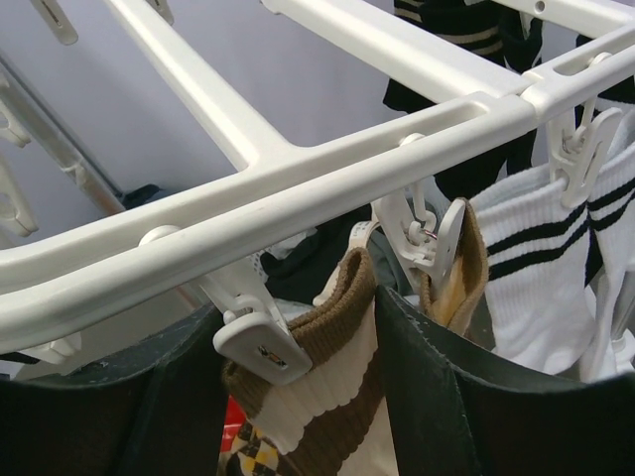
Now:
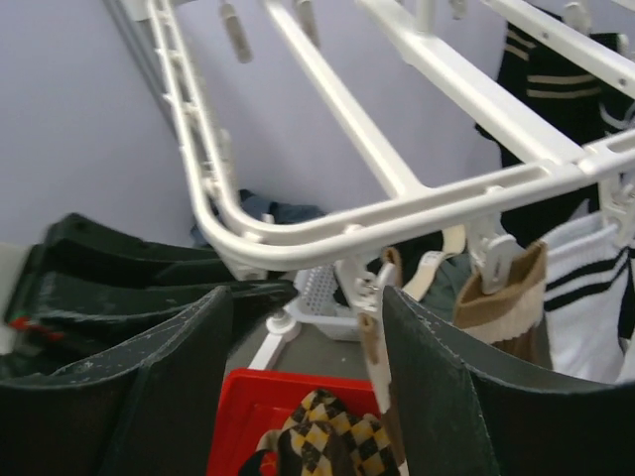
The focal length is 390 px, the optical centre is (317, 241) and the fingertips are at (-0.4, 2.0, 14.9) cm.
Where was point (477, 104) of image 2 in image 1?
[368, 40]
